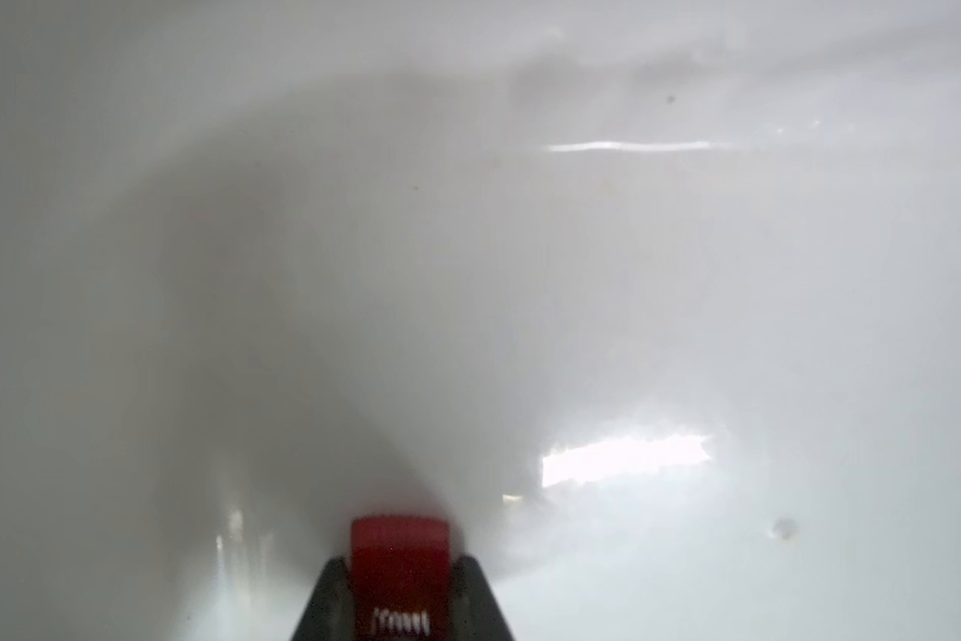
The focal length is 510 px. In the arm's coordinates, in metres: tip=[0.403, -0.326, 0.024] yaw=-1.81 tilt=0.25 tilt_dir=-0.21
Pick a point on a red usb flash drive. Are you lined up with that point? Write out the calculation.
Red usb flash drive: at (400, 545)
Going straight down, the gripper lands at: (416, 580)
Error right in the picture ~ -0.003 m
Error up in the picture ~ 0.007 m
Picture right, in the arm's axes = (cos(yaw), sin(yaw)) = (cos(-1.81), sin(-1.81)) = (-0.237, -0.972)
Picture up, in the arm's axes = (-sin(yaw), cos(yaw)) = (0.972, -0.237)
Move = error right * picture right + error up * picture up = -0.003 * (-0.237, -0.972) + 0.007 * (0.972, -0.237) = (0.008, 0.001) m
New position = tip + move = (0.403, -0.326) + (0.008, 0.001) = (0.411, -0.325) m
Length of the move = sqrt(0.008**2 + 0.001**2) = 0.008 m
Lined up (within 0.02 m)? 0.008 < 0.02, so yes
